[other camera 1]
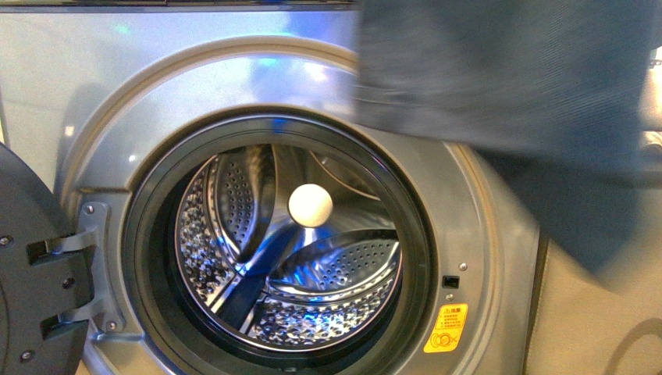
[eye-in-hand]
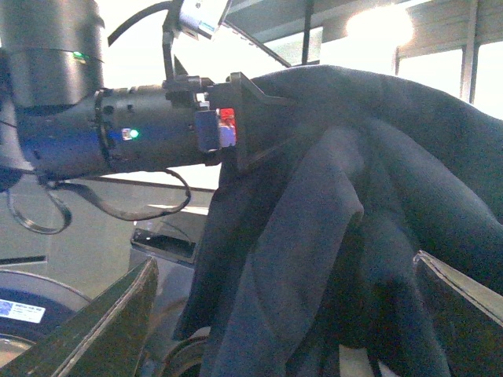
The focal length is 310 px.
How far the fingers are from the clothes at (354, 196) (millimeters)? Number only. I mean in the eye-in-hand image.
68
